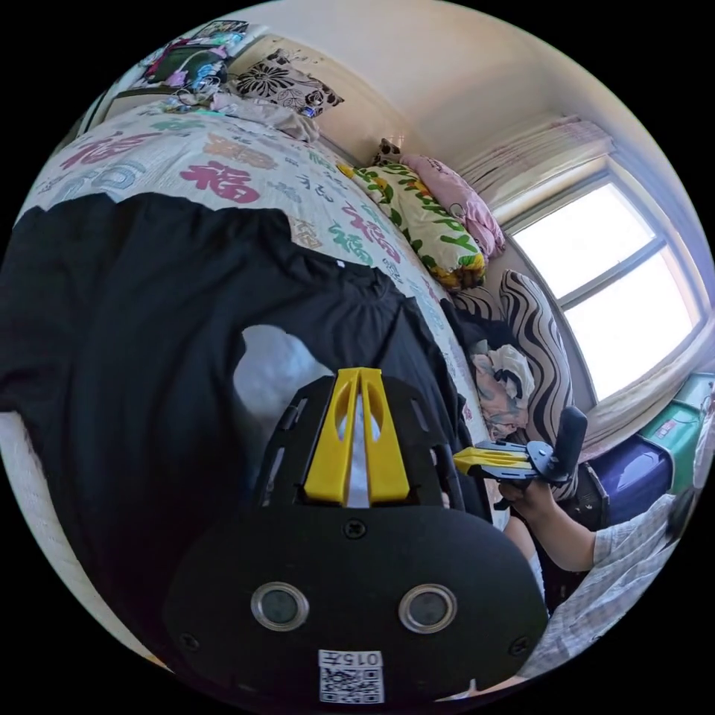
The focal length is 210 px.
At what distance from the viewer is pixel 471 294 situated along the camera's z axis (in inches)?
40.21

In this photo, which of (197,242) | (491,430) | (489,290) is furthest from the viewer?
(489,290)

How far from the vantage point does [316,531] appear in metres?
0.044

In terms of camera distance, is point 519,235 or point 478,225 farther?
point 519,235

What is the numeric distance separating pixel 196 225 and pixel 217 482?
0.717ft

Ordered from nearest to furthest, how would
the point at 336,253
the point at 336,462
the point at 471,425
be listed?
the point at 336,462, the point at 336,253, the point at 471,425

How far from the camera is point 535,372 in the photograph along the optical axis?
0.635 m

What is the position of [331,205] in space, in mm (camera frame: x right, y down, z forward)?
(-66, -374, 405)

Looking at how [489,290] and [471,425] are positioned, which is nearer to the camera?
[471,425]

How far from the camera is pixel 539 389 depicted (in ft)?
1.979

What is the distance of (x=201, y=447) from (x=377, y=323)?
0.239 meters

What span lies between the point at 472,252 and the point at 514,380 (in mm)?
663

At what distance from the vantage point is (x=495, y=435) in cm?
60.1

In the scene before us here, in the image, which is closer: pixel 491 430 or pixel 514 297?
pixel 491 430

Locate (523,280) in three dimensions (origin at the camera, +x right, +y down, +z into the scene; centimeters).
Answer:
(83.5, -42.9, 81.2)

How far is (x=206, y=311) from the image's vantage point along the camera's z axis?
0.129 meters

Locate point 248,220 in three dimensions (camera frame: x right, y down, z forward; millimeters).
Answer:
(-127, -164, 184)

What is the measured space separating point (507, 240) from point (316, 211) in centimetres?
147.3

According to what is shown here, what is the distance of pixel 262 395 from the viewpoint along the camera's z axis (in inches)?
5.53

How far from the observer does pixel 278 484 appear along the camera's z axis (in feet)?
0.199

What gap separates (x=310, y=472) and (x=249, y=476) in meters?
0.077

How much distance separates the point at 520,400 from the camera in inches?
23.26

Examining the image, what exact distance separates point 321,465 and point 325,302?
7.41 inches
